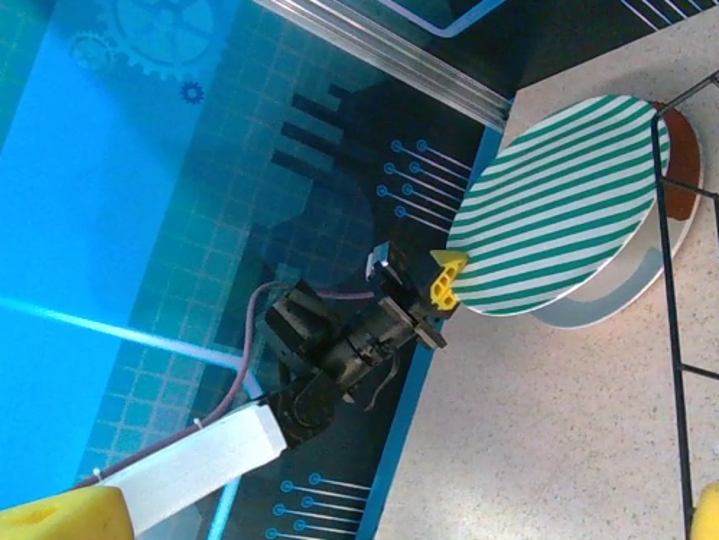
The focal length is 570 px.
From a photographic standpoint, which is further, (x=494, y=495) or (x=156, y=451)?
(x=494, y=495)

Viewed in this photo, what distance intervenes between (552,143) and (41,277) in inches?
24.46

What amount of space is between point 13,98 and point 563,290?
66.6cm

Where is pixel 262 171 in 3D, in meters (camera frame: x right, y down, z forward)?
(-0.135, -0.137, 0.812)

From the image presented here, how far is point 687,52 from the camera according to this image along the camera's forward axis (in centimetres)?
56.4

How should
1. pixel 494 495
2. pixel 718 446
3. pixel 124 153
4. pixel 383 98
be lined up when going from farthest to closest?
pixel 383 98
pixel 124 153
pixel 494 495
pixel 718 446

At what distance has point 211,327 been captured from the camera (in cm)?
79.2

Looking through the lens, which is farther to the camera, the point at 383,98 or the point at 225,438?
the point at 383,98

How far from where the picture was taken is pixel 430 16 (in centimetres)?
76.4

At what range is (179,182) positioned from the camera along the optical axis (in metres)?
0.775

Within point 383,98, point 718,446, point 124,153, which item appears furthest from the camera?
point 383,98

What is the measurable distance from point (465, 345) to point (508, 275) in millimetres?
247

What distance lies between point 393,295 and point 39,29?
1.759 feet

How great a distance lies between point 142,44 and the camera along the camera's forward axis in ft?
2.483

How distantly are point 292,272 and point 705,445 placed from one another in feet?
1.876

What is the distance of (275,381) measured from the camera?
2.688 ft

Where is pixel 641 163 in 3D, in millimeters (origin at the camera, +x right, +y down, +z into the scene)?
(236, -89, 461)

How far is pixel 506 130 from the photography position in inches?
33.52

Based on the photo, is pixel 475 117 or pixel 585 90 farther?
pixel 475 117

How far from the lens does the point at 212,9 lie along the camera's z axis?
785 mm

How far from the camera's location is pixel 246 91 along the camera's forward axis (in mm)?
802

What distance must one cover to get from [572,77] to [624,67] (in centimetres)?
9.6

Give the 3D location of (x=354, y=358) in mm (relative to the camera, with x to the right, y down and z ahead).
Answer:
(-5, 93, 592)
